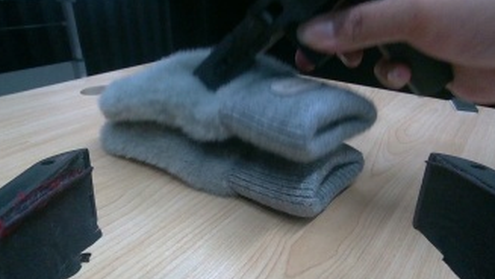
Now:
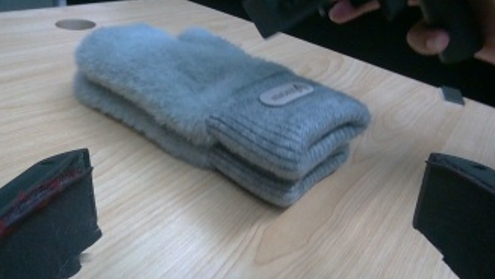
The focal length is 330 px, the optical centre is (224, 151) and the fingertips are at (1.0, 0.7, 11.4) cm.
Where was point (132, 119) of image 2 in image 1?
[155, 159]
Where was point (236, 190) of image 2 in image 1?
[260, 211]
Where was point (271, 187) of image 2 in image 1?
[291, 195]
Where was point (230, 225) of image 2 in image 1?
[258, 243]
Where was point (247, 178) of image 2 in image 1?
[267, 193]
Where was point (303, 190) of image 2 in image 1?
[324, 200]
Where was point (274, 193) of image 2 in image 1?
[295, 201]
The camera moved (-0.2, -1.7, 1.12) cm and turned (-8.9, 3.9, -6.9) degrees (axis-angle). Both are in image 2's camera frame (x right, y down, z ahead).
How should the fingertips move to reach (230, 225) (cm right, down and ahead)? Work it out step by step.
Same point in image 1: (258, 243)
Lens distortion: small
Corrected for the turn = (258, 243) rotated by (8.9, -3.9, 6.9) degrees = (227, 191)
Parallax in y = 191 − 225 = -34 px
Pixels from centre = 191 − 151 = 40 px
Depth = (focal length × move down − pixels from centre × move ahead) / parallax = (330 × (-1.7) − 40 × 1.12) / (-34) = (-561 − 44.8) / (-34) = -605.8 / (-34) = 17.8 cm
Right of the camera = (x − centre x) × depth / focal length = (230 − 224) × 17.8 / 330 = 0.3 cm
Down from the camera = (y − centre y) × depth / focal length = (225 − 151) × 17.8 / 330 = 4.0 cm
Offset = (right, down, depth) − fingertips = (0.3, 4.0, 17.8) − (1.0, 0.7, 11.4) = (-0.7, 3.3, 6.4) cm
Is that point where the fingertips would close? no
